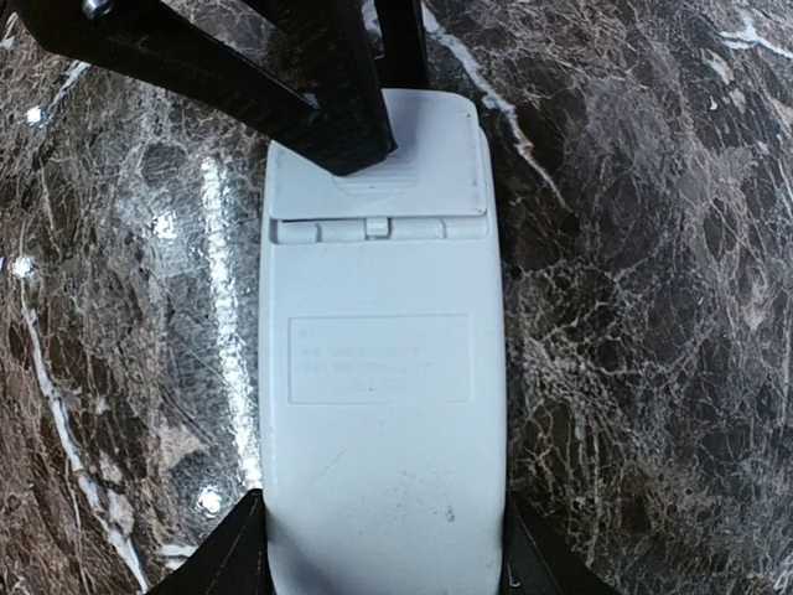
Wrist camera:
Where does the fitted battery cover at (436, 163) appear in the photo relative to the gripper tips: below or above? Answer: above
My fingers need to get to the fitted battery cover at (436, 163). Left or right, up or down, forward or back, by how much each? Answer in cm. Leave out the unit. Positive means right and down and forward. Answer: (1.1, -7.5, 3.3)
